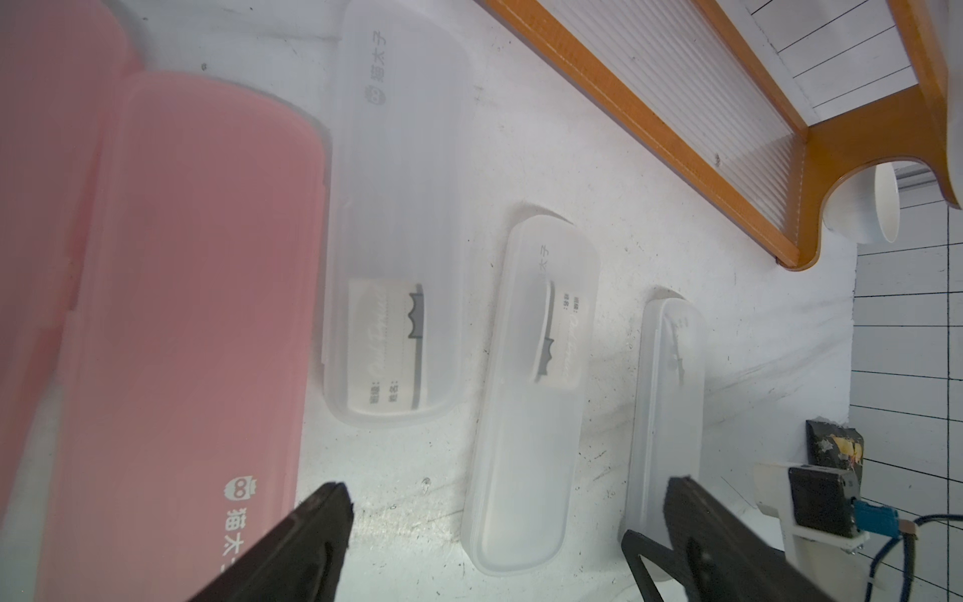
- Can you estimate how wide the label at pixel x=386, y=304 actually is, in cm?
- 3.9 cm or so.
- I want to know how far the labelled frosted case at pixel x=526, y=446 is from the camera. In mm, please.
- About 231 mm from the camera.
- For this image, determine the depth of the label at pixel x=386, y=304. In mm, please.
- Maybe 187 mm.
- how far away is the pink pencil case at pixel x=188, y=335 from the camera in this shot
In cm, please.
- Depth: 13.9 cm.
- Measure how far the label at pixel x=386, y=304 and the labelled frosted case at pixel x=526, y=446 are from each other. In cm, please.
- That's roughly 13.0 cm.
